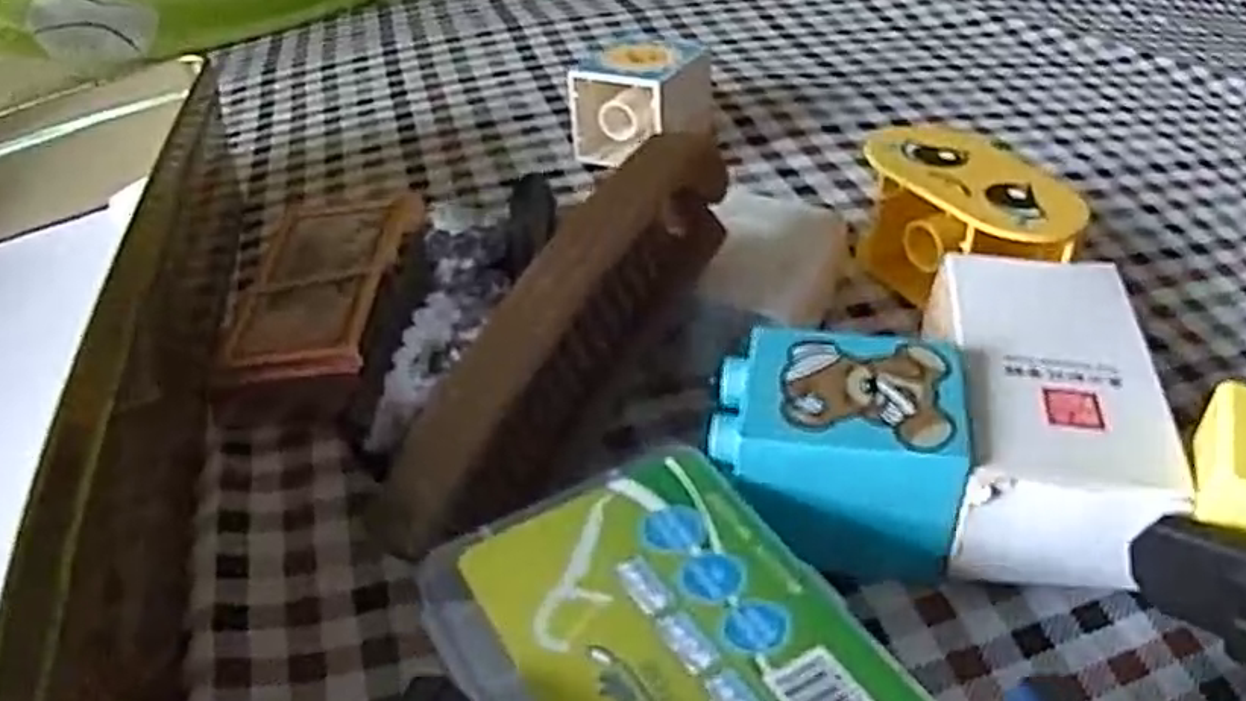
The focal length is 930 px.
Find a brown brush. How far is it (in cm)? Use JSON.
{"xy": [559, 342], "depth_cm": 15.7}
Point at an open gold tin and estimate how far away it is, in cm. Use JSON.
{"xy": [5, 175], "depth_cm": 23.6}
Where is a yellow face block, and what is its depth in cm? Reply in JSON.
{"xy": [969, 213], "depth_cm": 20.5}
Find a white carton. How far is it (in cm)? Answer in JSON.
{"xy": [1067, 402], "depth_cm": 16.2}
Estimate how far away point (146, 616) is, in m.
0.134
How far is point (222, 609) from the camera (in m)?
0.150
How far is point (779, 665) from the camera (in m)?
0.120
